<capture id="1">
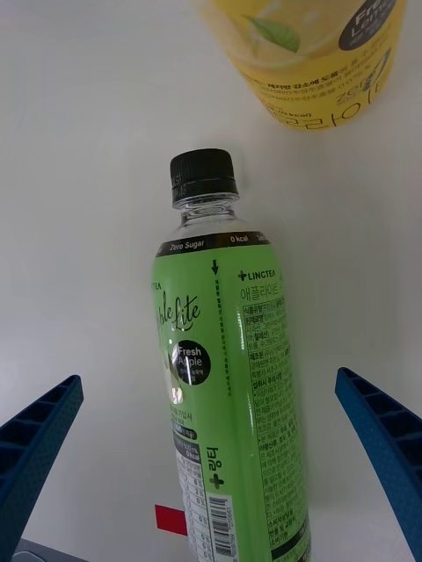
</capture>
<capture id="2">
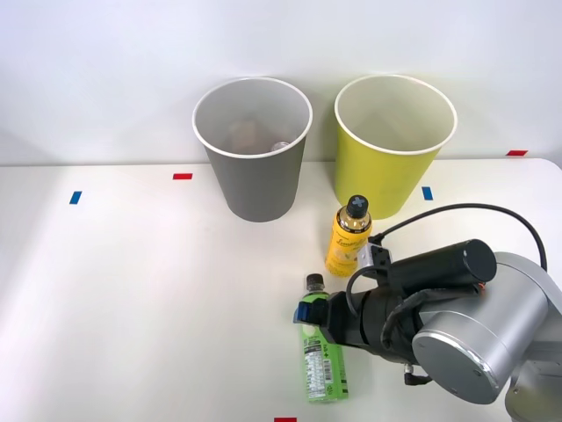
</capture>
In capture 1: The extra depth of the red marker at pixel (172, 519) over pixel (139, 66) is 3.5 cm.
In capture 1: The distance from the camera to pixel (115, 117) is 21.8 cm.
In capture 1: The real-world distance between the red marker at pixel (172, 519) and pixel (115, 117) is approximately 27.6 cm.
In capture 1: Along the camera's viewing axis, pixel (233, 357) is 14.1 cm out.
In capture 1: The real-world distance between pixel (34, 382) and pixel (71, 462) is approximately 7.2 cm.
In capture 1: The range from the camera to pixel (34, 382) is 28.0 cm.
